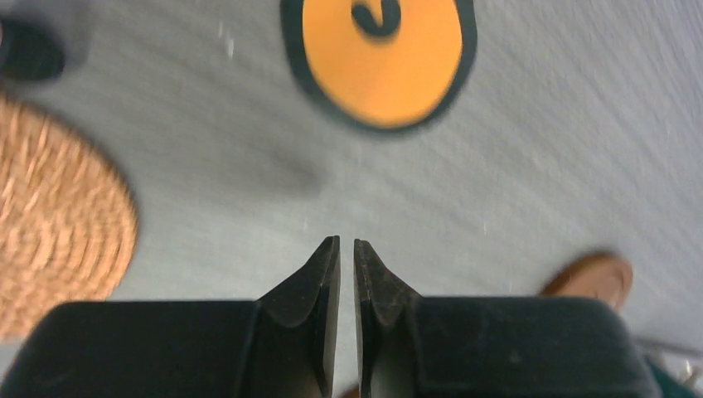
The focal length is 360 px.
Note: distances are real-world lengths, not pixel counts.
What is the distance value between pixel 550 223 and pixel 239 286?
0.672 ft

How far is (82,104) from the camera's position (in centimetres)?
12.0

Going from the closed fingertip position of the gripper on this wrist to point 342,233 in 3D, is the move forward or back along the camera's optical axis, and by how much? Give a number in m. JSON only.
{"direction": "forward", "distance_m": 0.036}

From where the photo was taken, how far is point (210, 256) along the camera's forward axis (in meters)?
0.163

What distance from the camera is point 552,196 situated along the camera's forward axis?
232 mm

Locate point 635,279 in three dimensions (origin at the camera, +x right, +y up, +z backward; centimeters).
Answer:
(26.6, -7.4, -33.1)

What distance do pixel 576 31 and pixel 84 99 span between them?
0.721 ft

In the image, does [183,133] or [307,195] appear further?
[307,195]

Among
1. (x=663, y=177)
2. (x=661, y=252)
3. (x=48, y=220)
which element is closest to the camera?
(x=48, y=220)

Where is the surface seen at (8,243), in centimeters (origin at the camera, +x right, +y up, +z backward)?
(-12.2, -1.6, -12.6)

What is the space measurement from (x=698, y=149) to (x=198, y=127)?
1.148 feet

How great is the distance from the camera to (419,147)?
0.583 ft

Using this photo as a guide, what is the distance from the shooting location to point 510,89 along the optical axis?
182 mm

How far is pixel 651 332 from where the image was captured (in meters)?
0.407

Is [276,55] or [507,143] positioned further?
[507,143]

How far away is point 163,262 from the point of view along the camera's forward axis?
0.512ft

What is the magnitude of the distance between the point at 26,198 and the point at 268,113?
8.9 cm

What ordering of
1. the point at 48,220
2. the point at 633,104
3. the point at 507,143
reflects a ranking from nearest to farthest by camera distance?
1. the point at 48,220
2. the point at 507,143
3. the point at 633,104

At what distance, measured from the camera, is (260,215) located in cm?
16.3

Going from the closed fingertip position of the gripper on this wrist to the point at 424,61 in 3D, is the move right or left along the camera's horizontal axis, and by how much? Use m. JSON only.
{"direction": "right", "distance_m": 0.035}

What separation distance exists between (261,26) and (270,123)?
3.6 cm

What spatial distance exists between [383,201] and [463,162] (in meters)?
0.049

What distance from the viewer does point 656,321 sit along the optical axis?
1.312 ft

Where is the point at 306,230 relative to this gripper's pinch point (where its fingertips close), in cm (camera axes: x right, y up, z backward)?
(-1.9, 0.3, -2.6)

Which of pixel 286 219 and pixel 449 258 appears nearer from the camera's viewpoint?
pixel 286 219

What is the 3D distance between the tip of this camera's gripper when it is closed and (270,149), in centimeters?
5.0

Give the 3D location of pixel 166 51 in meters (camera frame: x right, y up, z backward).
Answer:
(-0.064, 0.051, -0.122)
